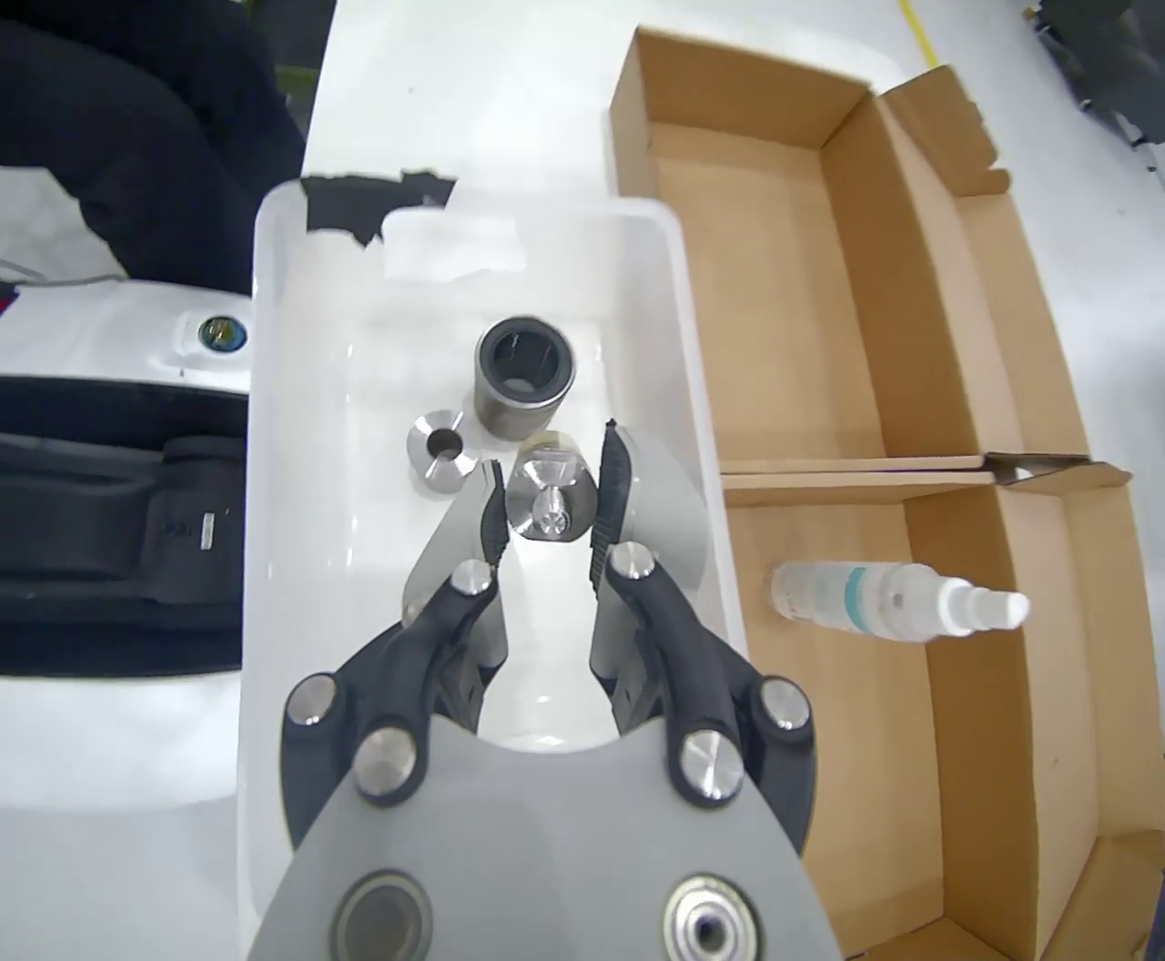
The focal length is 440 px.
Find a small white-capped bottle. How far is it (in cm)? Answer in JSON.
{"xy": [899, 601], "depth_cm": 19.7}
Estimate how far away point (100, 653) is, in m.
0.431
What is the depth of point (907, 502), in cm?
31.8
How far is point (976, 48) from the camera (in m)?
1.702
